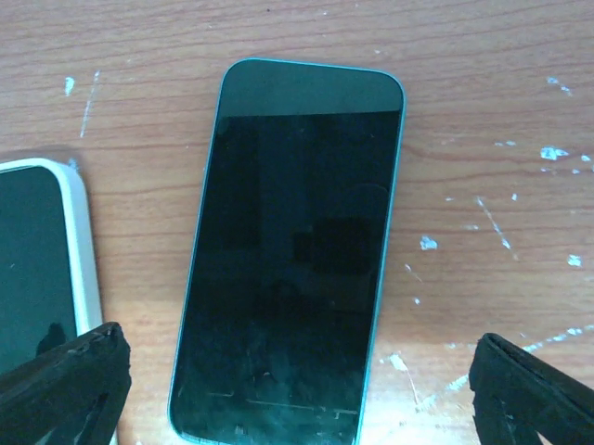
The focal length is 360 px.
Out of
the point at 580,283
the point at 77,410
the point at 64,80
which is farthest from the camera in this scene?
the point at 64,80

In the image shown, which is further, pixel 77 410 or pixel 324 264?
pixel 324 264

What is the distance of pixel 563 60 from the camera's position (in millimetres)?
134

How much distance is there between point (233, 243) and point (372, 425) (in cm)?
8.6

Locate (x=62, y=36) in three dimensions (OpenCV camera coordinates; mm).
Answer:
(-102, -81, 157)

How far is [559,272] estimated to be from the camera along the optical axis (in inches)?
5.15

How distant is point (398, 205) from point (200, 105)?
89 mm

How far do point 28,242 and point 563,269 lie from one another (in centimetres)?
20.3

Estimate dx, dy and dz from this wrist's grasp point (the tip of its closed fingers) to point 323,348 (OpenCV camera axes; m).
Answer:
(0.008, 0.013, 0.035)

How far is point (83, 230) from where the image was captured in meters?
0.143

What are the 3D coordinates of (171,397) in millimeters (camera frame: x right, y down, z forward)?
(-47, 66, 134)

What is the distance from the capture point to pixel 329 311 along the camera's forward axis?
0.430 feet

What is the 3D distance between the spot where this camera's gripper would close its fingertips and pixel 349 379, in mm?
44

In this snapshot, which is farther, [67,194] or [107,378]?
[67,194]

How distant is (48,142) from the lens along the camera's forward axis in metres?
0.155

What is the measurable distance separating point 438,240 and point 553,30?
0.090 meters

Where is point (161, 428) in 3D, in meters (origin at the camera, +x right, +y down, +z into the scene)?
(-0.054, 0.083, 0.144)

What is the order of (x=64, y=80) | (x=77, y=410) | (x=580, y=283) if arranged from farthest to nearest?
1. (x=64, y=80)
2. (x=580, y=283)
3. (x=77, y=410)

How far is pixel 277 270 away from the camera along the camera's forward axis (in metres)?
0.134

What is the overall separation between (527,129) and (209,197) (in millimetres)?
122

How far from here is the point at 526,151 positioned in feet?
0.440

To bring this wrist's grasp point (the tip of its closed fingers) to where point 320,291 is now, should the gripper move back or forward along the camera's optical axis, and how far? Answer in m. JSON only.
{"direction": "forward", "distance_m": 0.036}

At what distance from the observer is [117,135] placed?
15.2 cm

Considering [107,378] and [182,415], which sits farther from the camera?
[182,415]

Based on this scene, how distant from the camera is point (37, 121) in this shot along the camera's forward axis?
0.156 meters

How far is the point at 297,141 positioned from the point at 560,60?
0.103m

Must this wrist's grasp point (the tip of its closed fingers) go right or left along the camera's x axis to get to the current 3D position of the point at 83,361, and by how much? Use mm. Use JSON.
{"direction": "left", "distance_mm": 46}
